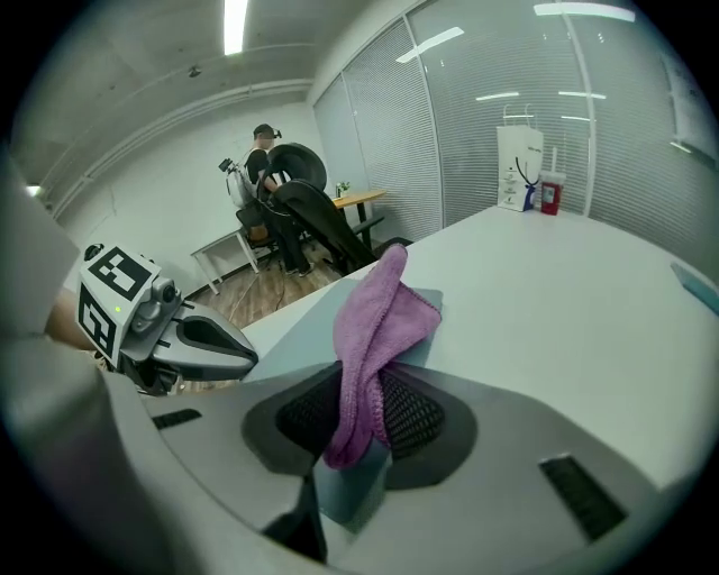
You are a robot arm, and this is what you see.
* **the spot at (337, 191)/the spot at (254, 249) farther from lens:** the spot at (254, 249)
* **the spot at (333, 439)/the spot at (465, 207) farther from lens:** the spot at (465, 207)
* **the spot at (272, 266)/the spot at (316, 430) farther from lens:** the spot at (272, 266)
